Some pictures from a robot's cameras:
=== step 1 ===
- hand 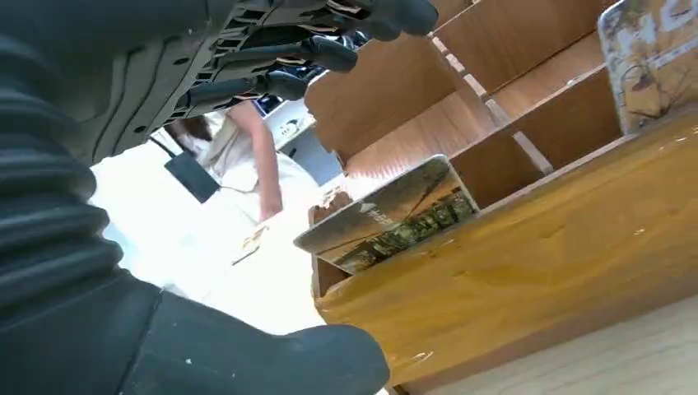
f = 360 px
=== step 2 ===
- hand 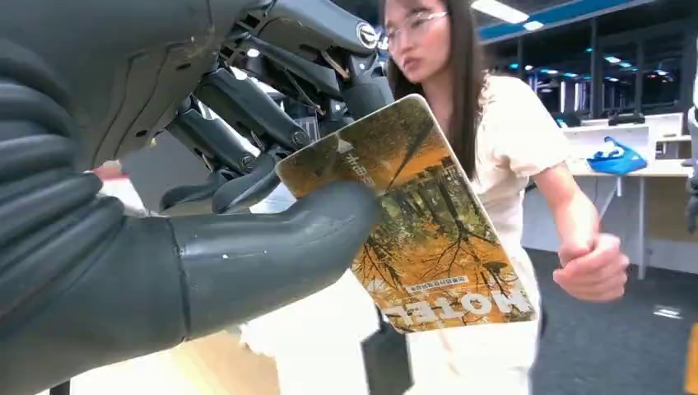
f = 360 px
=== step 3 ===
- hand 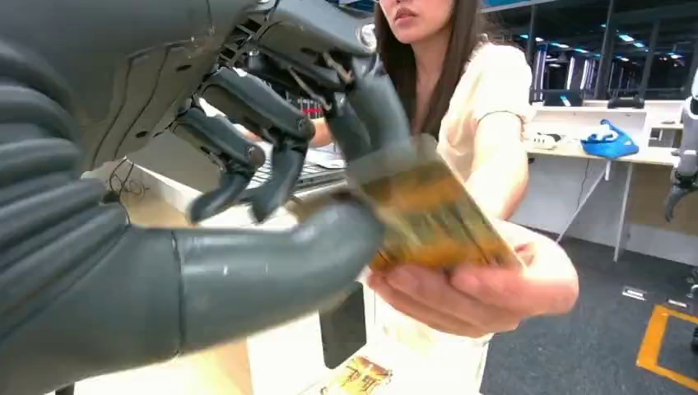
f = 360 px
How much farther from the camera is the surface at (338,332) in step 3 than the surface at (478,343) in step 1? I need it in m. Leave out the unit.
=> 0.185
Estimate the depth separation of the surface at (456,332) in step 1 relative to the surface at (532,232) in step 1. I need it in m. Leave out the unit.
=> 0.022
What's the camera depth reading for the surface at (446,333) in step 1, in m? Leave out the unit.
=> 0.139
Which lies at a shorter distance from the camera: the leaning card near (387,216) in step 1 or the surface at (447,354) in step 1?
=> leaning card near (387,216) in step 1
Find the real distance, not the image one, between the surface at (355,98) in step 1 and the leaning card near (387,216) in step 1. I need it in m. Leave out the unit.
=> 0.159
